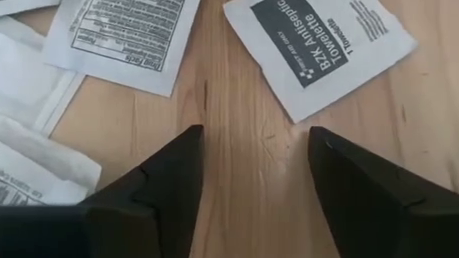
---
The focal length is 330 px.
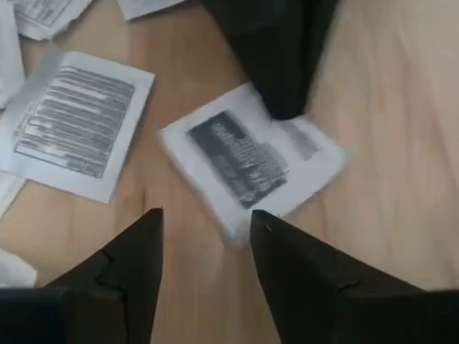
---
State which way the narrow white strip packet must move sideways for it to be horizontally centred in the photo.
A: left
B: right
B
